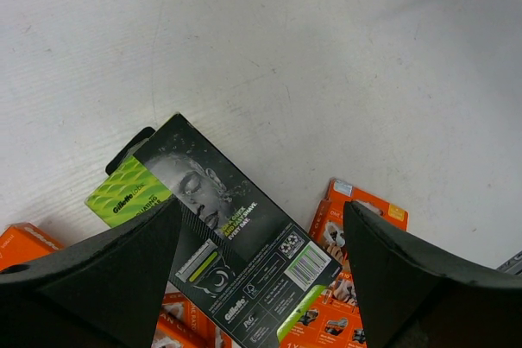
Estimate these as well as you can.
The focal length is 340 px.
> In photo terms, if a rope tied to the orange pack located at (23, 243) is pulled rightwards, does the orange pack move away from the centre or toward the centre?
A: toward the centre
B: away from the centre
A
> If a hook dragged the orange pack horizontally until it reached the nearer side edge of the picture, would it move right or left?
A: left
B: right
A
